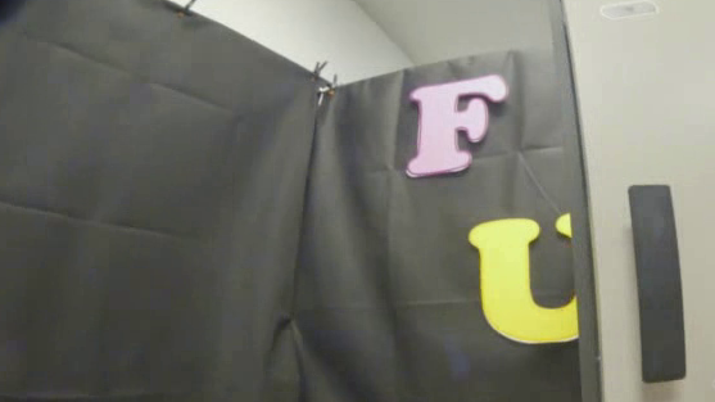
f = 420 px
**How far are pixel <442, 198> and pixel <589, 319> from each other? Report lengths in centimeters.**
around 75.8 cm

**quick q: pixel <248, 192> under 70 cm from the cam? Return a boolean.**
false

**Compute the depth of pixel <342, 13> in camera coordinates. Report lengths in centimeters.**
around 228.7 cm

